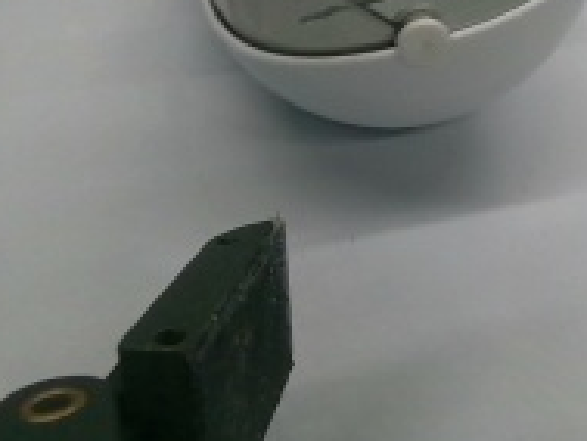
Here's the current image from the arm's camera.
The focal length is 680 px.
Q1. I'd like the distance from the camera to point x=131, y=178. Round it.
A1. Roughly 17cm from the viewpoint.

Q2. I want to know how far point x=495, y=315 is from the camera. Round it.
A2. It's about 14cm away.

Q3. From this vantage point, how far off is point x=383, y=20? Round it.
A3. About 12cm from the camera.

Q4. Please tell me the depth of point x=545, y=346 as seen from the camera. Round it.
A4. 14cm or so.

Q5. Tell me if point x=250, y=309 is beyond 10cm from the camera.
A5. Nope

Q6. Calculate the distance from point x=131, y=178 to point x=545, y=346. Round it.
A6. About 10cm.

